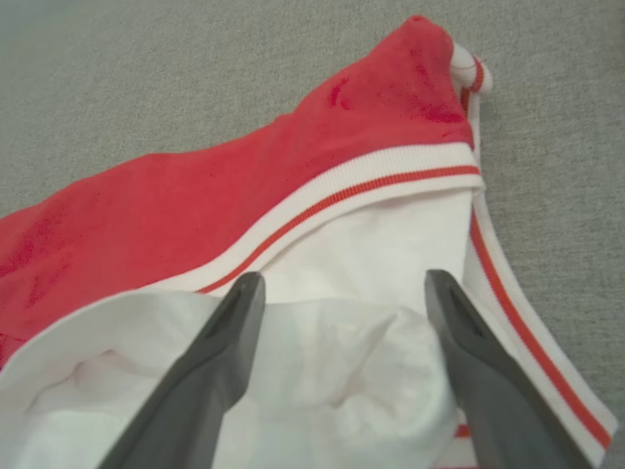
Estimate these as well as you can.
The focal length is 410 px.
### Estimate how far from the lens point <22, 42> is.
It's roughly 379 mm from the lens.

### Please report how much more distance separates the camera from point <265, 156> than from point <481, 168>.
Depth difference is 32 mm.

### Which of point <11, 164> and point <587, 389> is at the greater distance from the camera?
Point <11, 164> is more distant.

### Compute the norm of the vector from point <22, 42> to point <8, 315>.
Estimated: 298 mm.

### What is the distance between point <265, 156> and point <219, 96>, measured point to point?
65 mm or so.

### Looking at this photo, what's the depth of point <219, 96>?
Point <219, 96> sits about 220 mm away.

